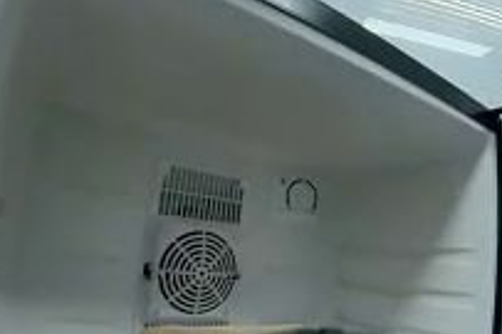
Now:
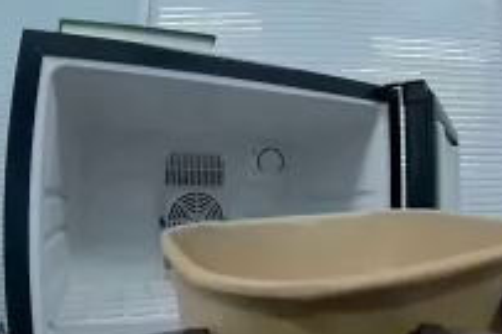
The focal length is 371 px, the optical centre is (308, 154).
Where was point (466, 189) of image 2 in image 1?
hidden
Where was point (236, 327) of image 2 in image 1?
moved
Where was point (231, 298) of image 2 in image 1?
moved
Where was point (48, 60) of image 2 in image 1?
out of view
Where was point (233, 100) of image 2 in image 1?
[318, 89]
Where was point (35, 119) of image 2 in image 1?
out of view
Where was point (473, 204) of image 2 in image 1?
hidden
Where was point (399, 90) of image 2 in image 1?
out of view
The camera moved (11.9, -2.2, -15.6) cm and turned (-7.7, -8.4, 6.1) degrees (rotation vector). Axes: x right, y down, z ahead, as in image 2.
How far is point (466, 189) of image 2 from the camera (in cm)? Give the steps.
Same point in image 1: hidden, so can't triangulate
Estimated depth: about 94.3 cm
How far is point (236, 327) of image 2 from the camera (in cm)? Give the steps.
Same point in image 1: it moved, so can't triangulate
Estimated depth: about 8.4 cm
